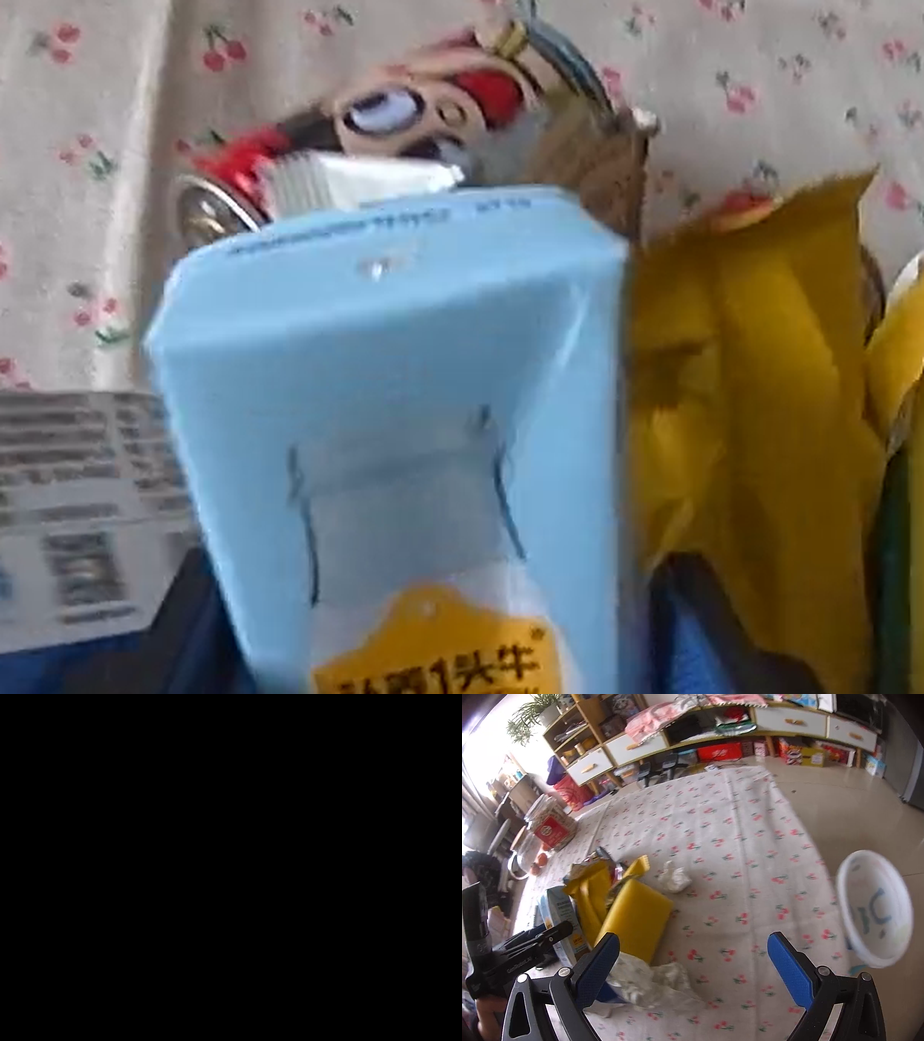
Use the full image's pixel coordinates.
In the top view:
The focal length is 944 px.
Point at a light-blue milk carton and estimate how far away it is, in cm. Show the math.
Position in the image: (422, 541)
Edges: (226, 602), (643, 579)
Size in pixels = √((643 - 226)² + (602 - 579)²) = 418 px
Actual size ≈ 4.5 cm
Depth = focal length × actual size / size in pixels = 944 × 4.5 / 418 = 10.2 cm
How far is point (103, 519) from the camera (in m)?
0.132
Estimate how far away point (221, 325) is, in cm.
8.6
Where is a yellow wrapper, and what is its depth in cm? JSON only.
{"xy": [766, 449], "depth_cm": 14.1}
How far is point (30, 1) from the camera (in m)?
0.229
